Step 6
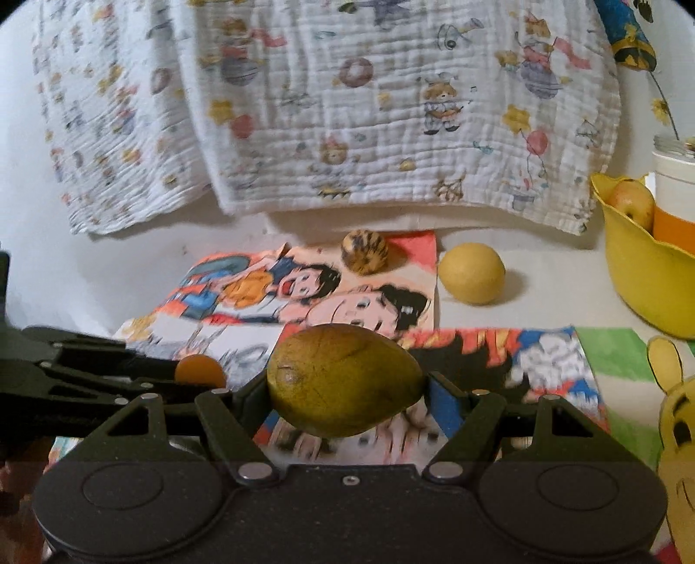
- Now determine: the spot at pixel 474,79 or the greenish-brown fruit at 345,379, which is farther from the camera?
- The spot at pixel 474,79.
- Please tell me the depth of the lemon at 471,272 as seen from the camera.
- 0.278 m.
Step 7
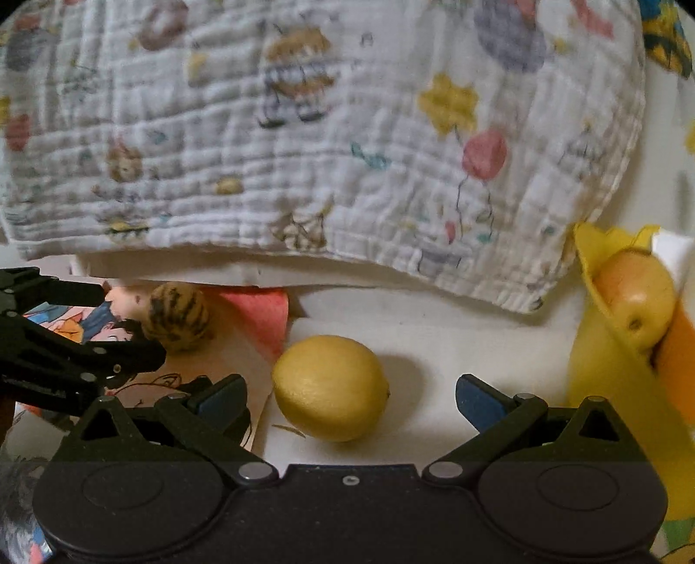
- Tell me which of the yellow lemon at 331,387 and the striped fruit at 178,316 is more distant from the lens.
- The striped fruit.
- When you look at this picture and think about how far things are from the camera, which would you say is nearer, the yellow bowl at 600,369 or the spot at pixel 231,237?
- The yellow bowl at 600,369.
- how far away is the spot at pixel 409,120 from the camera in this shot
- 0.136 m.
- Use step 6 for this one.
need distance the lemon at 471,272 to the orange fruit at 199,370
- 0.233 m.
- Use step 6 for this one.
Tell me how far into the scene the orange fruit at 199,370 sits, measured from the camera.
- 0.185 m.
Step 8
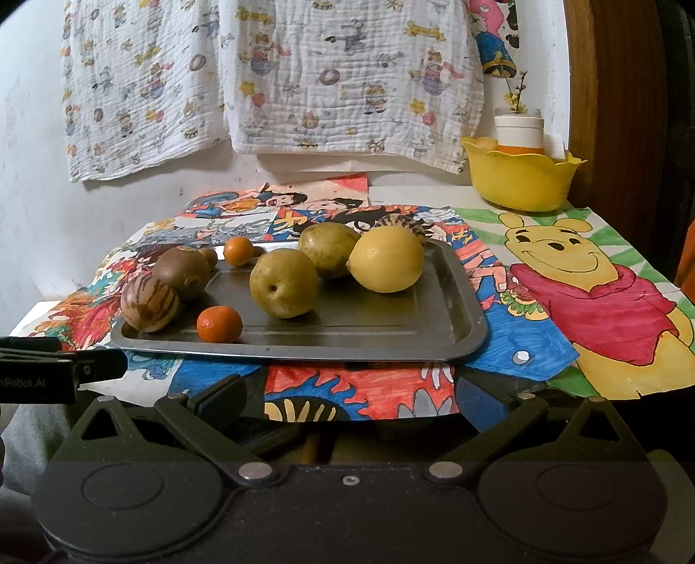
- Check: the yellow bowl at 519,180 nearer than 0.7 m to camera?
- Yep.
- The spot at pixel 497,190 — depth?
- 0.445 m.
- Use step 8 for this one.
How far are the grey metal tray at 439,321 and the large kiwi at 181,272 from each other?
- 0.227 m.
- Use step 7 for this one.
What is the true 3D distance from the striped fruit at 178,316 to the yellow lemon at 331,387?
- 0.120 m.
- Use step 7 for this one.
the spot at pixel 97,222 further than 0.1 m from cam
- Yep.
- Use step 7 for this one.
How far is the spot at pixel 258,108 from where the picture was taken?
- 0.143 m.
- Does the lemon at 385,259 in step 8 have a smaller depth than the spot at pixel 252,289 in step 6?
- Yep.
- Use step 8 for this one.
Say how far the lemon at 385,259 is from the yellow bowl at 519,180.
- 0.299 m.
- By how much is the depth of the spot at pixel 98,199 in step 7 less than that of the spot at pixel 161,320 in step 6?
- 0.196 m.
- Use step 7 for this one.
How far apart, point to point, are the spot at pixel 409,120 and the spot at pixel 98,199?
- 0.203 m.
